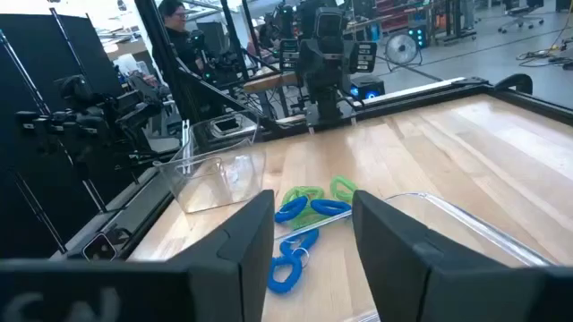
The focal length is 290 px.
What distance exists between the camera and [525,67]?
2.82 meters

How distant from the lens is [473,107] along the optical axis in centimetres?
57.6

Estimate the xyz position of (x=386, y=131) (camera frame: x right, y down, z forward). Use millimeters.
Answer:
(202, -61, 589)

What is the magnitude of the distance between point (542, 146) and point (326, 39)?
14.87 inches

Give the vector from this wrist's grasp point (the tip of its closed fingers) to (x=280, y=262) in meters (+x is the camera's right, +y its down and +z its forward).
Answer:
(-0.017, 0.096, 0.219)

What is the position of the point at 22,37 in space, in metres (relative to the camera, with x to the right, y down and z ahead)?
(-2.027, -0.956, 2.220)

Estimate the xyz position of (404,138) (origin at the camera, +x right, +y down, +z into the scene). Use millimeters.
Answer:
(217, -43, 536)

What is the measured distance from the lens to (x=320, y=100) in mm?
712

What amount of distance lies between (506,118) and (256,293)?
58.1 centimetres

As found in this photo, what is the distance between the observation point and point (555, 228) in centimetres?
27.3

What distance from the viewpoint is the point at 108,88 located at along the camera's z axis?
306.9 cm

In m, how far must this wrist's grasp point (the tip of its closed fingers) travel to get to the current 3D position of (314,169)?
0.41

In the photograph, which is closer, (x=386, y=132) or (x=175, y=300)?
(x=175, y=300)

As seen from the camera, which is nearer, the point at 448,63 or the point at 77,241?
the point at 77,241

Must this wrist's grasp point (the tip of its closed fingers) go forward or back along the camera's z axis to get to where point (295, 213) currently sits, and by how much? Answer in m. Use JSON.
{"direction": "forward", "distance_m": 0.286}

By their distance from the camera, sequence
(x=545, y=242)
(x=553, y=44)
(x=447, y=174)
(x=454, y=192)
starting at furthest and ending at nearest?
(x=553, y=44), (x=447, y=174), (x=454, y=192), (x=545, y=242)

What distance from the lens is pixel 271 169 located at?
0.57 m

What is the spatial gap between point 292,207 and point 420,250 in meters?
0.34

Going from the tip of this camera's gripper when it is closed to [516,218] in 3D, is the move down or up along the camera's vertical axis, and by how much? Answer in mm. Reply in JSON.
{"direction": "down", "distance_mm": 40}

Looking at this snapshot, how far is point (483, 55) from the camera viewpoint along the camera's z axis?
11.630 ft

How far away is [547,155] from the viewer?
375 millimetres

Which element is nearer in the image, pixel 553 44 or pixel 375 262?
pixel 375 262

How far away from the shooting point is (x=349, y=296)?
26.7cm

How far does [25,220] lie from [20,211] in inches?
2.96

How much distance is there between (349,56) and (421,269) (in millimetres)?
554

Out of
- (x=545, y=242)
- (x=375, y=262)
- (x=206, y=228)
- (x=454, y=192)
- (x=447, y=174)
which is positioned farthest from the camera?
(x=206, y=228)

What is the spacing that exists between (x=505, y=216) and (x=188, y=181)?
0.44 m
